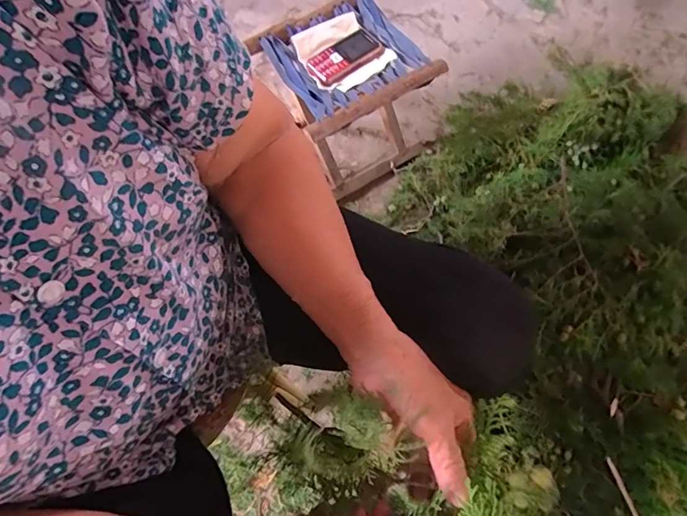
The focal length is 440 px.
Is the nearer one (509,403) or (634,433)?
(509,403)

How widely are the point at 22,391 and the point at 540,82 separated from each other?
1.014m

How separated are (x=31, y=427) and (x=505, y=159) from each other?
85.1 centimetres

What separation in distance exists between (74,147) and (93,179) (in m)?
0.017

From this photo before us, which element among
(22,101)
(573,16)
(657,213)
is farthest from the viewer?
(573,16)

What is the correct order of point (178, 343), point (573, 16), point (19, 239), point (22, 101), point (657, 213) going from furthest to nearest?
1. point (573, 16)
2. point (657, 213)
3. point (178, 343)
4. point (19, 239)
5. point (22, 101)

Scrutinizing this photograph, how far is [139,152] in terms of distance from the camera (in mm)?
232

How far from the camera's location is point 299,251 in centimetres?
31.8

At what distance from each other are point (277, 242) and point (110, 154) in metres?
0.129

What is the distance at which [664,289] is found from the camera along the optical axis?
57.7 centimetres

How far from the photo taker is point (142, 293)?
0.269m

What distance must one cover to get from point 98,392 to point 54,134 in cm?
15.1

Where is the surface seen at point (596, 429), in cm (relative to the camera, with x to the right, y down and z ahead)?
(33.1, 22.5, 57.2)

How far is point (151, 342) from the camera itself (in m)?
0.275

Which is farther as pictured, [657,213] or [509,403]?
[657,213]

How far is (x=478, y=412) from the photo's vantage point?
32.4cm

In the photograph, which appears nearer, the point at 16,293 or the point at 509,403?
the point at 16,293

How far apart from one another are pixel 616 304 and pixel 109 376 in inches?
22.75

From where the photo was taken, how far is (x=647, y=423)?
56.8cm

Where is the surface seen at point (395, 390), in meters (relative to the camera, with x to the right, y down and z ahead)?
(0.037, 0.092, 0.305)

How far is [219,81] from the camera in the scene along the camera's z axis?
26.1cm

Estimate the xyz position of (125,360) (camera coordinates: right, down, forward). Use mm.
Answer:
(-132, 62, 265)

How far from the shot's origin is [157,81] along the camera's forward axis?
0.752 ft
